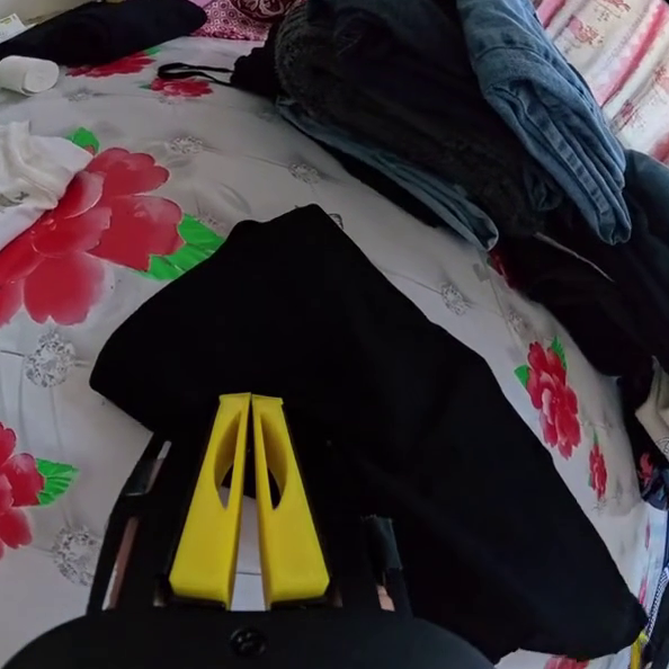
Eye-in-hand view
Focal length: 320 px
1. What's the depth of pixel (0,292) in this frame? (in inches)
It's about 6.0 inches away.
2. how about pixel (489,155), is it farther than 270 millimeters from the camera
yep
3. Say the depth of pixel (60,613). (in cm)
Estimated at 8.7 centimeters.
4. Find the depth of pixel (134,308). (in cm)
Around 19.6 centimeters.
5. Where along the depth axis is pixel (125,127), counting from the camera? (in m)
It's about 0.278 meters away.
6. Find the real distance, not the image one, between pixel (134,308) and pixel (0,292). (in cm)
The distance is about 11.7 centimeters.
